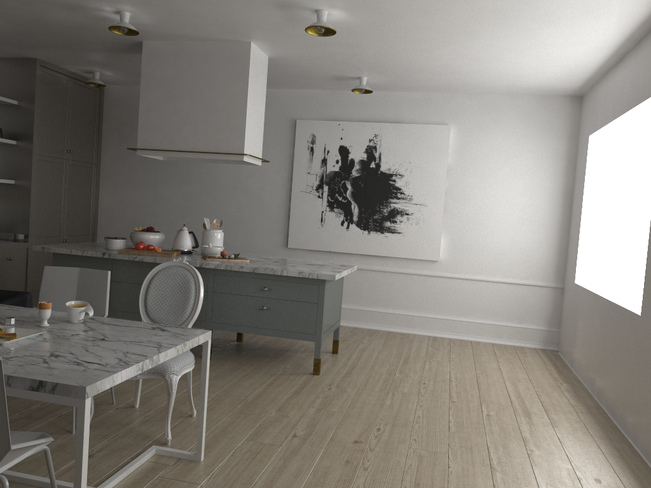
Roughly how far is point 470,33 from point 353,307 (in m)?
2.95

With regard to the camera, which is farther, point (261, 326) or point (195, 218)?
point (195, 218)

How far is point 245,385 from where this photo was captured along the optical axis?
3.59m

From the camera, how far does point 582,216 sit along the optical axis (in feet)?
15.8

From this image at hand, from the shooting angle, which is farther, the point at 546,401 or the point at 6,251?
the point at 6,251

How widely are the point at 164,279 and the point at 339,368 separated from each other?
5.44 ft

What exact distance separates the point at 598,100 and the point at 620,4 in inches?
64.7

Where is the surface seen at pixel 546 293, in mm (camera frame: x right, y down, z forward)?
(2091, 466, 5336)

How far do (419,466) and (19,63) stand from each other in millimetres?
5062

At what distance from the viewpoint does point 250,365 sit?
13.3 feet

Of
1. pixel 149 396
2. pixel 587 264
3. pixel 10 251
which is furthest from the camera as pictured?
pixel 10 251

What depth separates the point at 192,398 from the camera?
3.29m

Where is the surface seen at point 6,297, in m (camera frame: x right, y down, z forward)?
(-1.72, 0.29, 3.03)

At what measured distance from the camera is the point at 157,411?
304 centimetres

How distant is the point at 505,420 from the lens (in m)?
3.29

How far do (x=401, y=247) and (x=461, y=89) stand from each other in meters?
1.60

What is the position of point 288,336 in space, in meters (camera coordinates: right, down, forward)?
(-0.26, 0.65, 3.96)

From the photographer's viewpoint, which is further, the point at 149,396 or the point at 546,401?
the point at 546,401

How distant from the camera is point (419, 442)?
288 centimetres

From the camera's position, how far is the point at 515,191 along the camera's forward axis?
5.36 m

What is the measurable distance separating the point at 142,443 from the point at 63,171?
4007 mm

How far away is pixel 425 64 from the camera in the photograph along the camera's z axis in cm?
451

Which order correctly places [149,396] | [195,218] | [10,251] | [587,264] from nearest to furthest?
[149,396] → [587,264] → [10,251] → [195,218]
